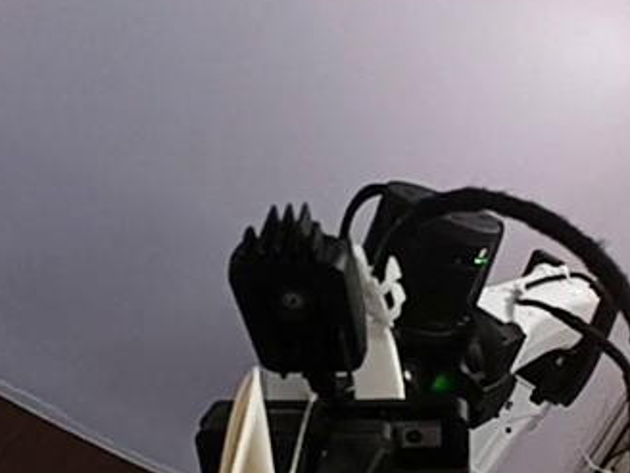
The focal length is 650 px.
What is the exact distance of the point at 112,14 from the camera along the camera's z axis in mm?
711

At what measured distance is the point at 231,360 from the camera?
30.55 inches

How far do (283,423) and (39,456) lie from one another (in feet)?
1.936

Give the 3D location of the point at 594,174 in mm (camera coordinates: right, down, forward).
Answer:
(322, -71, 697)

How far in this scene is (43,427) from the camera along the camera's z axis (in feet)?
2.404

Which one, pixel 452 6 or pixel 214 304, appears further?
pixel 214 304

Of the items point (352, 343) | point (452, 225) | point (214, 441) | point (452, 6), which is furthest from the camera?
point (452, 6)

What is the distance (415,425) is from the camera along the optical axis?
0.225m

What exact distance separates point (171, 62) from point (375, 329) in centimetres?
57.0

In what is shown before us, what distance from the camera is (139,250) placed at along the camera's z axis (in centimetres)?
76.1

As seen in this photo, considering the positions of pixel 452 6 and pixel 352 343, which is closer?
pixel 352 343

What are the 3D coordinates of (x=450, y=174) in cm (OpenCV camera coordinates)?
(15.2, -7.0, 71.3)

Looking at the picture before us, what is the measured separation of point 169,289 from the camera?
0.766 m

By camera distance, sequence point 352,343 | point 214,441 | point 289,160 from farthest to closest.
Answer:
point 289,160, point 214,441, point 352,343

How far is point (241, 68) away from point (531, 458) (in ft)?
1.977

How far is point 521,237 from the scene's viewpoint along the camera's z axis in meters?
0.694

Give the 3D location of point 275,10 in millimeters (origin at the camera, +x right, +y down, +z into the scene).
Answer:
(-42, -253, 696)

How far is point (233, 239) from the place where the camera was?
0.749 m

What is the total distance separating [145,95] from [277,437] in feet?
1.948

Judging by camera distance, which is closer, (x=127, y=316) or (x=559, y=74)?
(x=559, y=74)

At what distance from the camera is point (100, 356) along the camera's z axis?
791 mm

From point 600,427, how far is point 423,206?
2.109ft

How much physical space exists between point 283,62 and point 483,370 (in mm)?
477
